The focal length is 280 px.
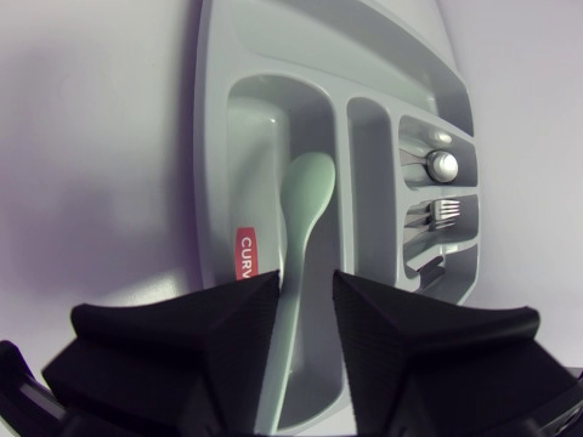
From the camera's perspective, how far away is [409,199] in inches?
6.95

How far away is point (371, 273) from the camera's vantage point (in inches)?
7.15

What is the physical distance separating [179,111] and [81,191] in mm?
60

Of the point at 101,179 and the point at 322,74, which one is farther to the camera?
the point at 322,74

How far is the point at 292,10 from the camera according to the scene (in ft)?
0.50

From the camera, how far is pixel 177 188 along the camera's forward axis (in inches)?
4.84

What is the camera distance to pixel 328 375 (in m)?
0.15

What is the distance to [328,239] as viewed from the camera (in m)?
0.14

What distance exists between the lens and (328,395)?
150 mm

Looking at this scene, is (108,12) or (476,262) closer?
(108,12)

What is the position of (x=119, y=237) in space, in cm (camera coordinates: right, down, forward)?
(-7.6, 0.9, 10.5)

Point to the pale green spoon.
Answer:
[303, 219]

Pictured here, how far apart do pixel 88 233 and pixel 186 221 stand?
4.9 cm

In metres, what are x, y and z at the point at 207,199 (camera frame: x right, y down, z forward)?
(-0.032, -0.007, 0.101)

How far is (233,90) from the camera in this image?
0.11m

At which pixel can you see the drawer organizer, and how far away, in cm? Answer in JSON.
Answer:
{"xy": [214, 73], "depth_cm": 9.6}

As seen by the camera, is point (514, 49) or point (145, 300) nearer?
point (145, 300)

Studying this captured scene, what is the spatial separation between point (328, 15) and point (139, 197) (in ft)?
0.58

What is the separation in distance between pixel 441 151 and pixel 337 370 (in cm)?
28.8
